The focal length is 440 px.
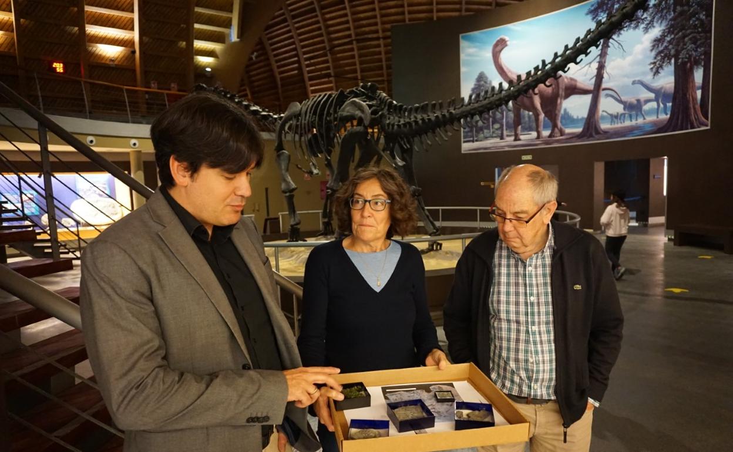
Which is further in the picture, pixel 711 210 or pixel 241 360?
pixel 711 210

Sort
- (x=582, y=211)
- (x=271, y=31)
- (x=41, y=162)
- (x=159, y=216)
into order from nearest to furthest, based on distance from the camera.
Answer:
(x=159, y=216) → (x=41, y=162) → (x=582, y=211) → (x=271, y=31)

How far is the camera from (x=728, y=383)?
11.7 ft

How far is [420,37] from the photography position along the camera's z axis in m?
14.5

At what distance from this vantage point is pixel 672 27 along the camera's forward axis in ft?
36.6

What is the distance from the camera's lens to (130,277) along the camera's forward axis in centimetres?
102

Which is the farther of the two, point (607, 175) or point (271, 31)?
point (271, 31)

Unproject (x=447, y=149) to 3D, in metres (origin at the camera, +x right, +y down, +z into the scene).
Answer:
(2.76, -2.58, 15.07)

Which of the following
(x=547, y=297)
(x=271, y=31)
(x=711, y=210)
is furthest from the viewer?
(x=271, y=31)

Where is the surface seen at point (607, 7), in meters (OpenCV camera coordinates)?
(6.45, -5.85, 11.86)

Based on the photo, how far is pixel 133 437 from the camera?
115 centimetres

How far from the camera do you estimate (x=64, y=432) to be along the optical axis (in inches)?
84.5

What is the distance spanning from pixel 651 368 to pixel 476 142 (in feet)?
38.0

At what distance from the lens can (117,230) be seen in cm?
107

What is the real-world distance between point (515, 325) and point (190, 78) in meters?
18.1

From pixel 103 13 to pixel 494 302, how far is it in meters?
18.2

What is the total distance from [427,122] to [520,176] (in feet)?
14.9

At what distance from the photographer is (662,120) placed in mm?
11617

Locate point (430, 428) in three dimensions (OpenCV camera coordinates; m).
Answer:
(0.16, 0.52, 1.13)

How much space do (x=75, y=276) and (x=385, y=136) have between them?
21.4 feet

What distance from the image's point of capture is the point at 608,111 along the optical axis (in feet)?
41.3

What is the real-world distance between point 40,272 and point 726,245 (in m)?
11.6

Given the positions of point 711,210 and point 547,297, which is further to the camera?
point 711,210
